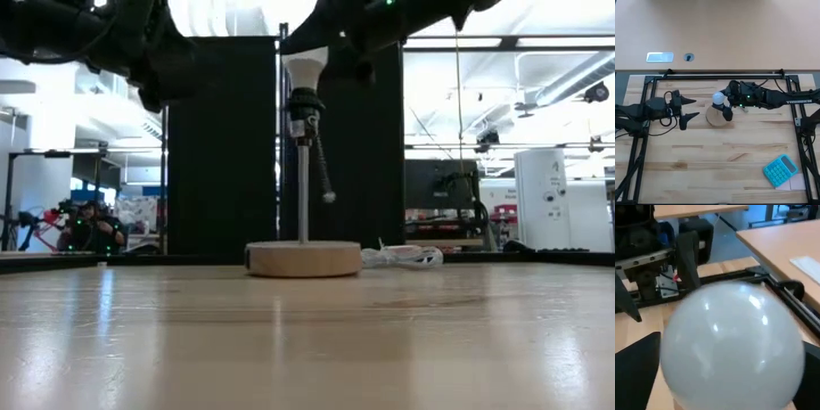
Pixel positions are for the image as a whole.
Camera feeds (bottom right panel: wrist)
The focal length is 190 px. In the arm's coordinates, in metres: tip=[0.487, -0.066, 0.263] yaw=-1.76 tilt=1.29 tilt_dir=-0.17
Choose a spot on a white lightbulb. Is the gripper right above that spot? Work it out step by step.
White lightbulb: at (730, 343)
Where the gripper would land: (722, 339)
Offset right in the picture ≈ 0.001 m
Offset up in the picture ≈ -0.028 m
Picture right, in the arm's axes = (cos(yaw), sin(yaw)) = (cos(-1.76), sin(-1.76)) = (-0.188, -0.982)
Picture up, in the arm's axes = (-sin(yaw), cos(yaw)) = (0.982, -0.188)
Move = offset right × picture right + offset up × picture up = 0.001 × (-0.188, -0.982) + (-0.028) × (0.982, -0.188) = (-0.028, 0.004) m
Target = tip + move = (0.487, -0.066) + (-0.028, 0.004) = (0.459, -0.062) m
Length of the move = √((-0.028)² + 0.004²) = 0.028 m
Lined up (within 0.02 m)? 0.028 ≥ 0.02, so no
